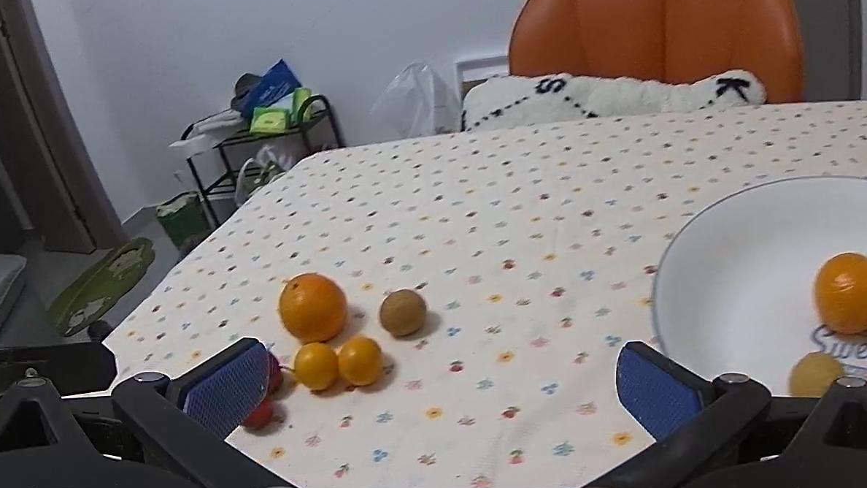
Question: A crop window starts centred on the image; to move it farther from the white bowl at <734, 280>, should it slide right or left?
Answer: Left

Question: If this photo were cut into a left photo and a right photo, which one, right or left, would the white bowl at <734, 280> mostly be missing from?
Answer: Left

